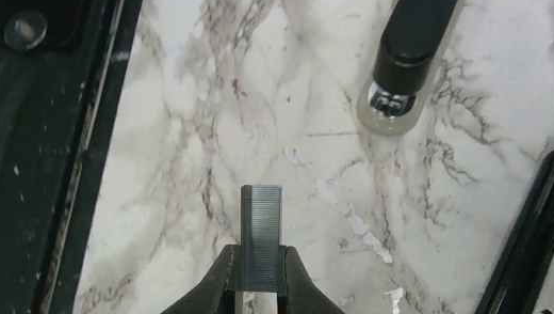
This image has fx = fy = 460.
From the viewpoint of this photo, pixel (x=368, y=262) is 24.3 cm away.
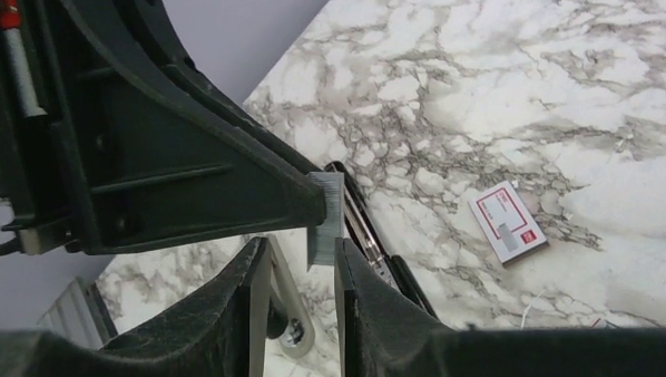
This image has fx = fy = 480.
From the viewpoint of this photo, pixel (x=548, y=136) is 43.4 cm away.
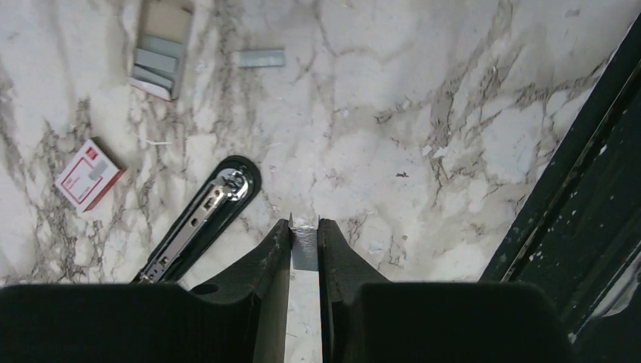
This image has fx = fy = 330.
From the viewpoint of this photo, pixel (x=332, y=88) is 24.9 cm away.
